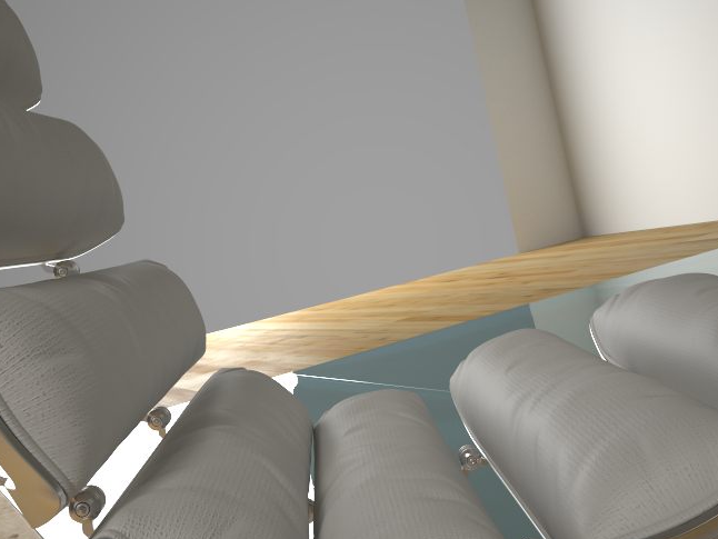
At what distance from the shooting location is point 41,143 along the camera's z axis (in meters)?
0.73

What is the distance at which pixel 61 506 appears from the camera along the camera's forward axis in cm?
50

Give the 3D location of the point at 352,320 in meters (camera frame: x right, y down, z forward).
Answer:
(-0.03, 0.27, 5.19)

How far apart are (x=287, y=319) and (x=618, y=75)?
3034 millimetres

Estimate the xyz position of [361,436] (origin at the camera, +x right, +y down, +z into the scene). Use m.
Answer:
(0.00, 0.13, 0.80)

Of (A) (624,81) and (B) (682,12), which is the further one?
(A) (624,81)

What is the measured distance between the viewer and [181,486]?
22.0 inches

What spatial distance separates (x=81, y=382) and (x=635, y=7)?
683 centimetres

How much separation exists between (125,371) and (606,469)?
282 millimetres

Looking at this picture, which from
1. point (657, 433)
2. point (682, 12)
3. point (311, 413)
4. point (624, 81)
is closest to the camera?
point (657, 433)

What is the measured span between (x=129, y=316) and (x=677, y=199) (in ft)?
21.8

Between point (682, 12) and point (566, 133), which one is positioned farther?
point (566, 133)

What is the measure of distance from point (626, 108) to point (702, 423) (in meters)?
6.85

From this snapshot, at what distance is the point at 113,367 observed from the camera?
57 centimetres

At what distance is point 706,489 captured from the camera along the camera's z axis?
0.52 meters

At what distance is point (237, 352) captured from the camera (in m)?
4.85

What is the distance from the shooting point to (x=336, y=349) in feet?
13.6

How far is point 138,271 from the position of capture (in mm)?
851

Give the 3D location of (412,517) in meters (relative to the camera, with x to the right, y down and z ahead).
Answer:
(0.03, 0.14, 0.57)

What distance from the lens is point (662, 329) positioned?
85 centimetres

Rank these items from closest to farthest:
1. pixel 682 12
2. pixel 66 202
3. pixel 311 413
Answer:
pixel 66 202 < pixel 311 413 < pixel 682 12

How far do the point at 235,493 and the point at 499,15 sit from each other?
7.35 metres

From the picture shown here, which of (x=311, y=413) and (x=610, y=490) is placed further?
(x=311, y=413)
